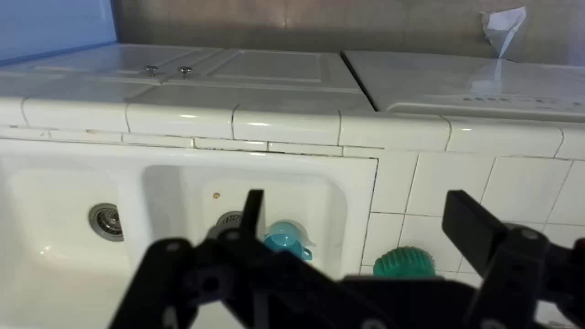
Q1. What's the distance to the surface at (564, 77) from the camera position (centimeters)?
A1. 72.7

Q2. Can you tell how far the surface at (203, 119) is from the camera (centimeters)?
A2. 49.1

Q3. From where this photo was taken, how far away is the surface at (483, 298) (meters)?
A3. 0.077

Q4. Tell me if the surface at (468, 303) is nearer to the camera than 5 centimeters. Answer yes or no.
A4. No.

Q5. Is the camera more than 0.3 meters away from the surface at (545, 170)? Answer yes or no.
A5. Yes.

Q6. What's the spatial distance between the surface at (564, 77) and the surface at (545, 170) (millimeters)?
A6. 364

